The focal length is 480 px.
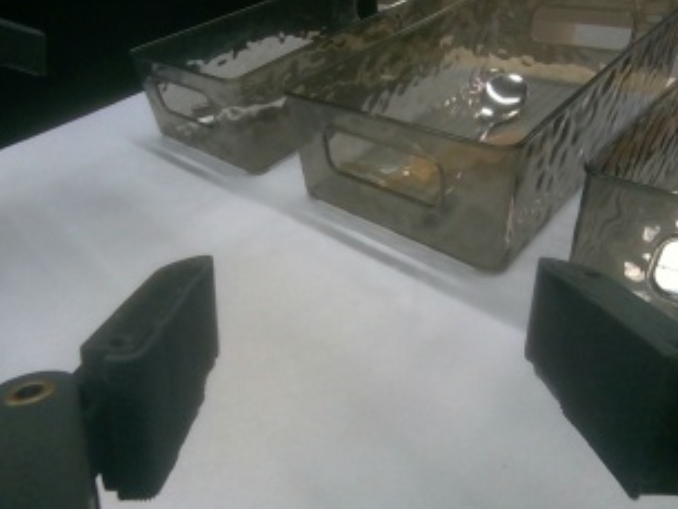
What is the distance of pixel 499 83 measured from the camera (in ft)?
1.241

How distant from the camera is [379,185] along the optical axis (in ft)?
0.925

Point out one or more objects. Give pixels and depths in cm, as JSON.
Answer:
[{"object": "spoon bowl", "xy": [505, 92], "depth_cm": 37.5}]

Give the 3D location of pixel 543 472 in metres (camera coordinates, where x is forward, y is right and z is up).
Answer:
(0.180, 0.076, -0.081)

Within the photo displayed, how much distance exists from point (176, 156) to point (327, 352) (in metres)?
0.262

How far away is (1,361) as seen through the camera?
10.08 inches

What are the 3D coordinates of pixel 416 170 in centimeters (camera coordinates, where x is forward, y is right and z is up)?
(31.0, 4.9, 5.4)

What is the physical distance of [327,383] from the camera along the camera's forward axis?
0.221 metres

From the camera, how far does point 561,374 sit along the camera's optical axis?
86 mm

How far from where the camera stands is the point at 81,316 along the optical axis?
10.82 inches

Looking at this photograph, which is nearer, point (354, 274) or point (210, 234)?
point (354, 274)

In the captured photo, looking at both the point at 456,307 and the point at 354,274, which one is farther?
the point at 354,274

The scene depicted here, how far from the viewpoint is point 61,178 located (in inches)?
16.17

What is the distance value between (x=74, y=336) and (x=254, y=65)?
354 millimetres

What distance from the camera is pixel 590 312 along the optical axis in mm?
76

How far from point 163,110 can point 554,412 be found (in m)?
0.380

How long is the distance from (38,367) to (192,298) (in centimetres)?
22.7

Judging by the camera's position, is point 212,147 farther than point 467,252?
Yes
